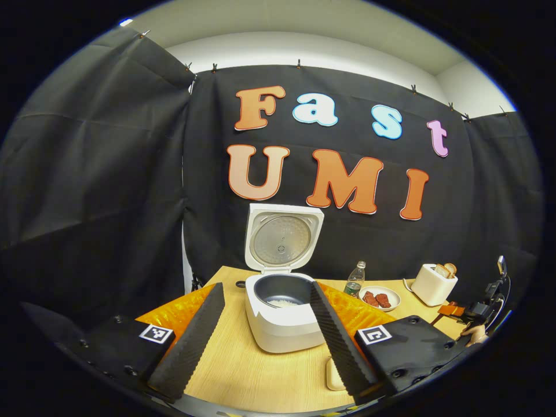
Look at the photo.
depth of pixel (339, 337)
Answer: around 70 millimeters
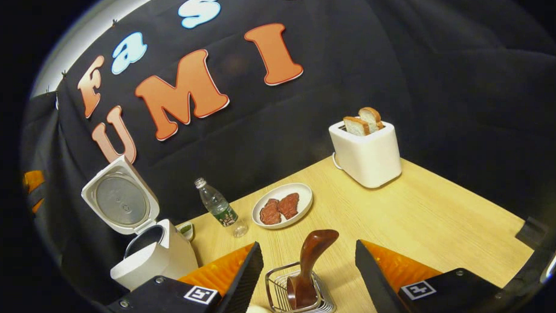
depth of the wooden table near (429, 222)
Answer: around 277 millimeters
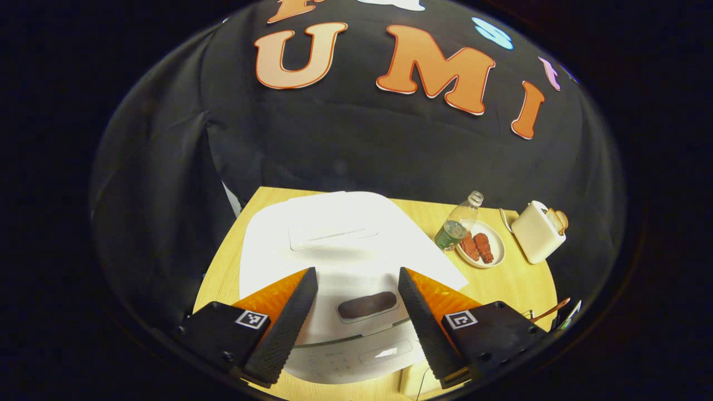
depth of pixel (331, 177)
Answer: around 665 millimeters
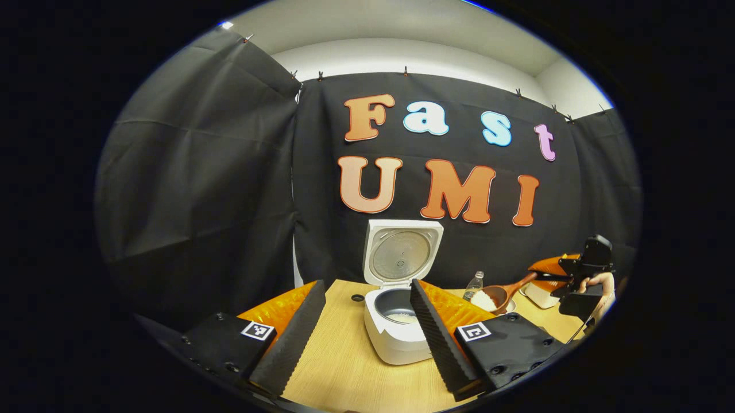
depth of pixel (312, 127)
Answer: around 934 millimeters
